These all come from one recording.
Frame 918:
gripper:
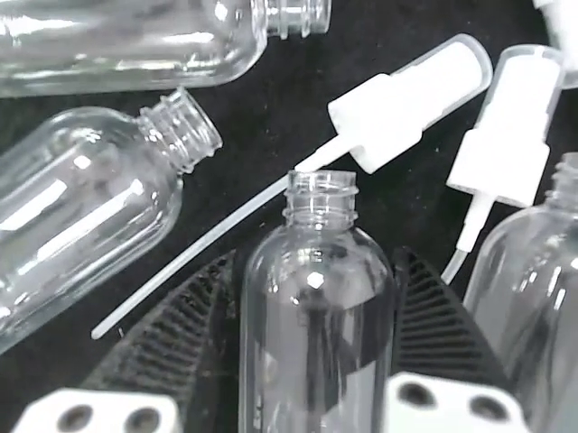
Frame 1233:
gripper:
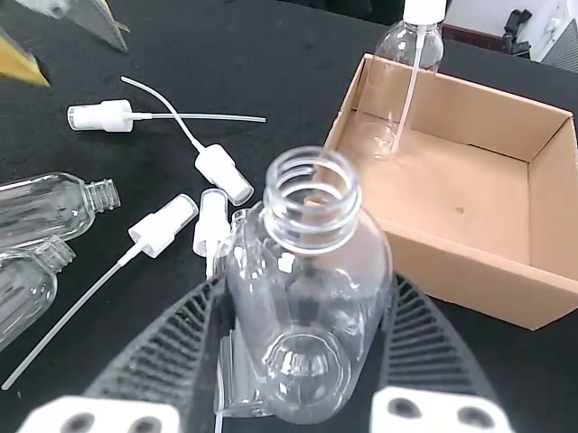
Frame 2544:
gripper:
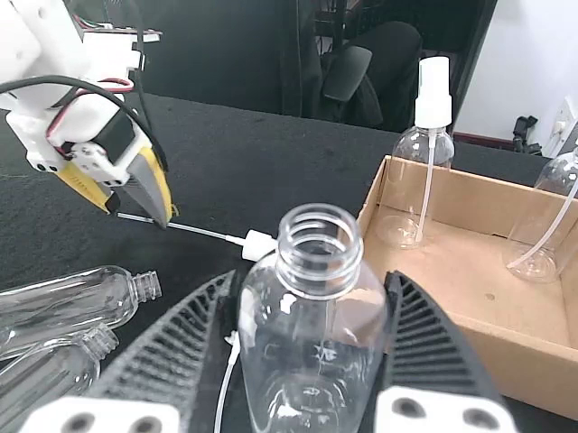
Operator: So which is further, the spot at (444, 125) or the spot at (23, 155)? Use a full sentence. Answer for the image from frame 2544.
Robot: Between the spot at (23, 155) and the spot at (444, 125), the one that lies farther from the camera is the spot at (23, 155).
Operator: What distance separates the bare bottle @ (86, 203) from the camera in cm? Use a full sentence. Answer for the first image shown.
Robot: The camera sees the bare bottle @ (86, 203) at a depth of 12.1cm.
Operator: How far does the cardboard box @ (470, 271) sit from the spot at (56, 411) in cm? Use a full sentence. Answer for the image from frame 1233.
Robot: Between the spot at (56, 411) and the cardboard box @ (470, 271), the distance is 21.1cm.
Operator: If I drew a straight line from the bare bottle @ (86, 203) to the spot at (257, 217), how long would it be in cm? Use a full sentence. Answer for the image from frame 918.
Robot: The distance of the bare bottle @ (86, 203) from the spot at (257, 217) is about 5.5cm.
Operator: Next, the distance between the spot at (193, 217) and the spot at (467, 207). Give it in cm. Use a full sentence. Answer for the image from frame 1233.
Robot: The direct distance between the spot at (193, 217) and the spot at (467, 207) works out to 19.9cm.
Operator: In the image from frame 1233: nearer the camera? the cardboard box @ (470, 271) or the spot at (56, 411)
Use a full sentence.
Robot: The nearer to the camera, of the cardboard box @ (470, 271) and the spot at (56, 411), is the spot at (56, 411).
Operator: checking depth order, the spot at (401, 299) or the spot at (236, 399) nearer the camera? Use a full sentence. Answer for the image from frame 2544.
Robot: Looking at the spot at (401, 299) and the spot at (236, 399), the camera sits closer to the spot at (401, 299).
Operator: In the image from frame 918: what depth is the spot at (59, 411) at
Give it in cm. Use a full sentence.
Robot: The photo places the spot at (59, 411) at a depth of 7.5cm.
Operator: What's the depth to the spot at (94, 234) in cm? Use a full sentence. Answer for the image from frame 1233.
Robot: From where the picture was taken, the spot at (94, 234) is about 27.0cm away.
